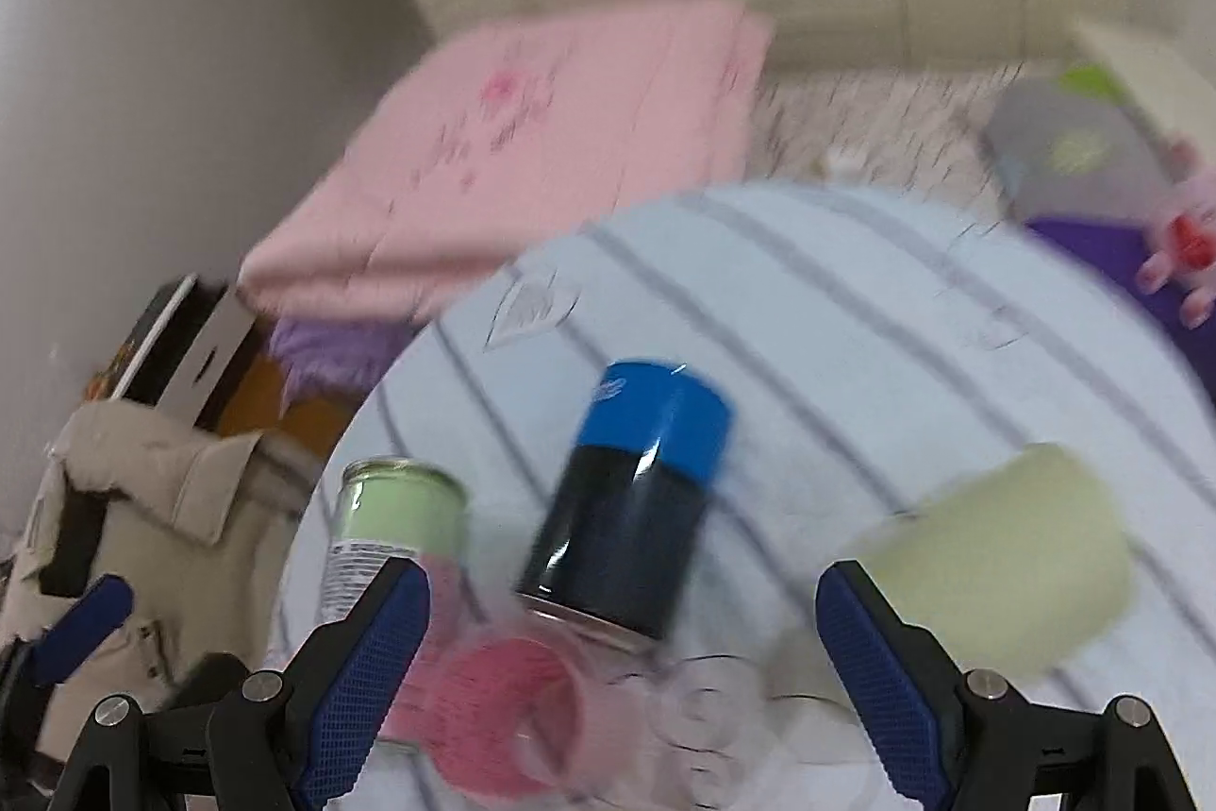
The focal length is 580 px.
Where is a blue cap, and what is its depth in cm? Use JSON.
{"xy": [664, 410], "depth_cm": 23.2}
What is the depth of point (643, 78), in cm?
91.9
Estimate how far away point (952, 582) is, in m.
0.153
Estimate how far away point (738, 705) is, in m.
0.210
